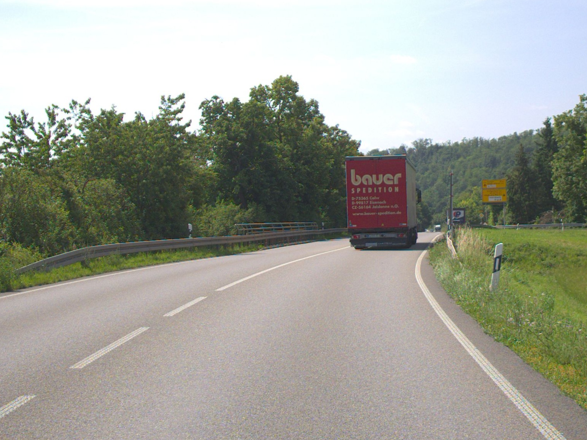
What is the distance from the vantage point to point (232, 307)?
1974 cm

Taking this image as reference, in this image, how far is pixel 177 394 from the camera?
1051 centimetres

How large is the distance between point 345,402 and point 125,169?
148ft

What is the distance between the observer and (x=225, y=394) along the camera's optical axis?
10.6 metres

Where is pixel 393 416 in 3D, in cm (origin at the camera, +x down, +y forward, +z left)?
(140, 942, -71)

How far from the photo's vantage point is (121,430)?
8898 mm

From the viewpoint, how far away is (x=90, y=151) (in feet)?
181

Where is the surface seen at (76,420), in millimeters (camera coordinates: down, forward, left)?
(1408, 9357, 1537)

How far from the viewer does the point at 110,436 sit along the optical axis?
343 inches

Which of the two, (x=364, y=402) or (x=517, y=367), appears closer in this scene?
(x=364, y=402)

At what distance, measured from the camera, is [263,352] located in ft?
44.5

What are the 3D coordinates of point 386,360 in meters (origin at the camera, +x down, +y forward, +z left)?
(1.37, 12.94, -0.92)

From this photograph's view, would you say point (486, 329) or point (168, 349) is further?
point (486, 329)

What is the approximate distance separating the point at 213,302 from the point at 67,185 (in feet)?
85.7

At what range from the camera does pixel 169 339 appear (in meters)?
14.9

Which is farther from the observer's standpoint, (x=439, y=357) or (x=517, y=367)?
(x=439, y=357)

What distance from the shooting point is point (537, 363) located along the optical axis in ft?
41.8

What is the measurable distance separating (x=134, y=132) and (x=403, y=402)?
46216 millimetres

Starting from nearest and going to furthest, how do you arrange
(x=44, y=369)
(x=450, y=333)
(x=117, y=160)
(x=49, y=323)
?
(x=44, y=369) < (x=450, y=333) < (x=49, y=323) < (x=117, y=160)

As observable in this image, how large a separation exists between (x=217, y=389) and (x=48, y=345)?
4.03 meters

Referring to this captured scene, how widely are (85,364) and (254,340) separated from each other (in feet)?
9.13

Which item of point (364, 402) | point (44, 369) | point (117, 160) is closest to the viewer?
point (364, 402)

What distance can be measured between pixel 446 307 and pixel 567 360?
23.2ft
